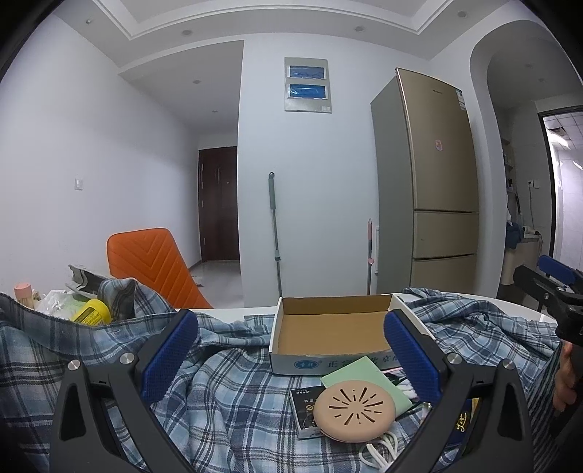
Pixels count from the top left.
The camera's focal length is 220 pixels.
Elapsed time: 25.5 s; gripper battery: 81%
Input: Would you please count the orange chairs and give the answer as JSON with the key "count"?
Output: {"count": 1}
Input: Estimate depth: the spot at column 379, row 164. Answer in centimeters. Answer in JSON.
Output: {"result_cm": 135.6}
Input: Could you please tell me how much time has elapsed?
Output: 25.5 s
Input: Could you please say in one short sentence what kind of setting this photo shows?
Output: It shows an indoor room with white walls and a high ceiling.
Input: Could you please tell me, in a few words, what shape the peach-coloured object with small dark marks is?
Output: Round, like a disc
